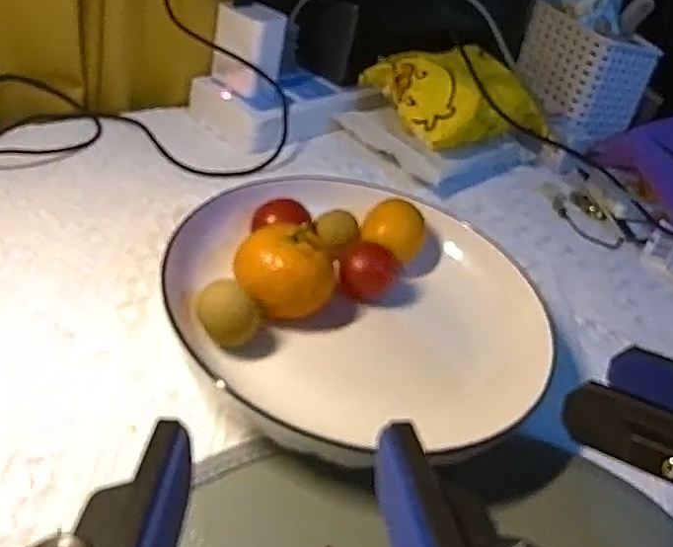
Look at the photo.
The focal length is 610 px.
Prompt: Tell me the distance between the yellow bag seen at [440, 95] and the white dark-rimmed plate seen at [482, 361]. Roughly is fine.
Response: 20 cm

Prompt: Need to know how much deeper the yellow bag seen at [440, 95] is than the white dark-rimmed plate seen at [482, 361]. Roughly is fine.
Response: 12 cm

Prompt: In this picture, how far from the camera is the dark round plate seen at [263, 541]? Roughly is fine.
Response: 19 cm

Prompt: Need depth of the white basket seen at [589, 71] from the camera. Roughly is fine.
Response: 46 cm

Prompt: What's the spatial distance between the power strip seen at [273, 105] and the white basket seen at [589, 71]? Roughly is fine.
Response: 27 cm

Prompt: What's the distance to the mandarin seen at [284, 272] from the camera position? Roughly is fine.
Response: 25 cm

Prompt: Depth check: which is nearer the camera, point [79, 321] or the power strip seen at [273, 105]?
Response: Point [79, 321]

Prompt: So how far away from us is the orange kumquat seen at [394, 228] in this picture? Roughly is fine.
Response: 30 cm

